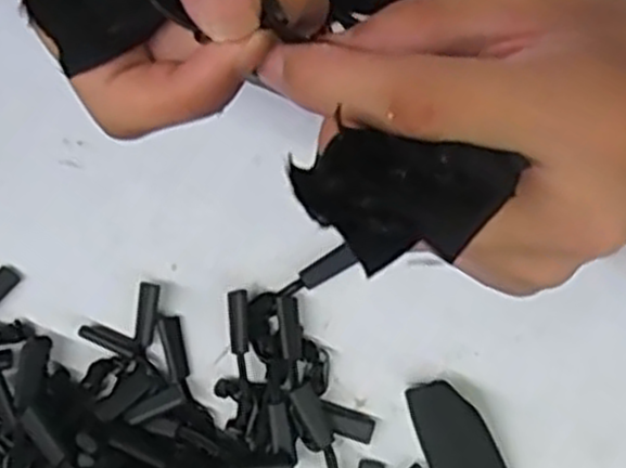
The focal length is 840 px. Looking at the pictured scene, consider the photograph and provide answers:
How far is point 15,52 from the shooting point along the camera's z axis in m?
0.35

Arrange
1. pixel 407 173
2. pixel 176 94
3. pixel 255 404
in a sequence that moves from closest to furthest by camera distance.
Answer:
pixel 407 173 → pixel 176 94 → pixel 255 404

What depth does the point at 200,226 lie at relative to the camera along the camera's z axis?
0.34m

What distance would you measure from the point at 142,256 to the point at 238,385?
2.51 inches

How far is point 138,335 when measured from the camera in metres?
0.32

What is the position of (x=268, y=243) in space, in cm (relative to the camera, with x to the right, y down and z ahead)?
(-1.8, 0.3, 33.4)

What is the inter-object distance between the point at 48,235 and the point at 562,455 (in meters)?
0.21

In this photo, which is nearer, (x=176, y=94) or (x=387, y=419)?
(x=176, y=94)

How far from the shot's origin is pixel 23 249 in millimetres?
330

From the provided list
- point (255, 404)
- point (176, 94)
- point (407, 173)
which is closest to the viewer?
point (407, 173)

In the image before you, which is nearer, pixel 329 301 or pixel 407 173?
pixel 407 173

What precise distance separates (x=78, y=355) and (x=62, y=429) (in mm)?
33

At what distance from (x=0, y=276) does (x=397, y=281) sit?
0.16 meters

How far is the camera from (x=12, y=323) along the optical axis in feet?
1.06

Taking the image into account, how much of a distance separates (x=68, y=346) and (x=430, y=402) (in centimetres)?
13.9

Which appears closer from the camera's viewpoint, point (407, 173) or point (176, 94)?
point (407, 173)

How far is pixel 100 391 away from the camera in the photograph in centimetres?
31.7

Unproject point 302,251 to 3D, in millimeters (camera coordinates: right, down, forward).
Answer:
(-5, 7, 333)

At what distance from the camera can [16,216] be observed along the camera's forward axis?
33.3 cm

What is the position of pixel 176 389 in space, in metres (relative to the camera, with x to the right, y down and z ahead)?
(-0.051, 0.057, 0.311)

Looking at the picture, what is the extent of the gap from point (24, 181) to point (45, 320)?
5.8cm

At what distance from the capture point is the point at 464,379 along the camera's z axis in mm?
327

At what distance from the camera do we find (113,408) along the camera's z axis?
306 millimetres
